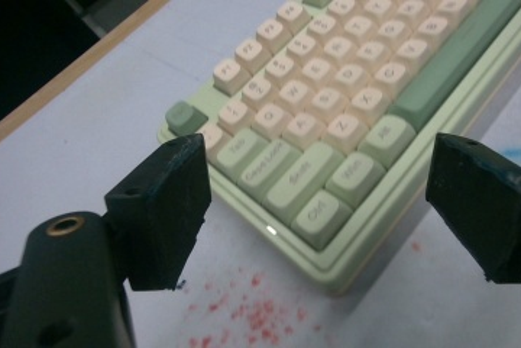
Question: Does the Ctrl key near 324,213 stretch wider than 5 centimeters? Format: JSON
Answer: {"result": false}

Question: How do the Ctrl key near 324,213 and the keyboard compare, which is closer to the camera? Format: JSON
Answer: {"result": "Ctrl key"}

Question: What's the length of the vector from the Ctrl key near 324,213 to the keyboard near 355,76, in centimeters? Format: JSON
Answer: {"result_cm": 7.7}

